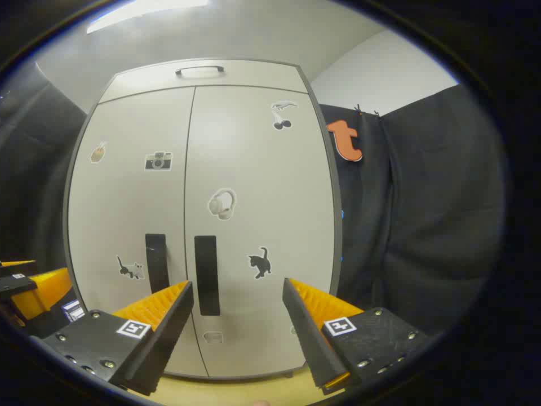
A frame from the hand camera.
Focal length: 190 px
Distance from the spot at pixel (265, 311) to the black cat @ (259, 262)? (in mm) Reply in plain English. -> Somewhere around 103 mm.
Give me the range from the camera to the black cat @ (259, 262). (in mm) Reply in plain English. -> 263 mm from the camera.
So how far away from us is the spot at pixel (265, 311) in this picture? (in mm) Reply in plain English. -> About 253 mm.
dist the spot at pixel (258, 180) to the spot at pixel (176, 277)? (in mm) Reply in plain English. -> My estimate is 219 mm.
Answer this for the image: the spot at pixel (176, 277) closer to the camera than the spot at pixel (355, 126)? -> yes
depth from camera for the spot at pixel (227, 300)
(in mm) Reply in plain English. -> It's about 241 mm away.
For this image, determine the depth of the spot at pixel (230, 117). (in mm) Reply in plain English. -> Close to 290 mm.
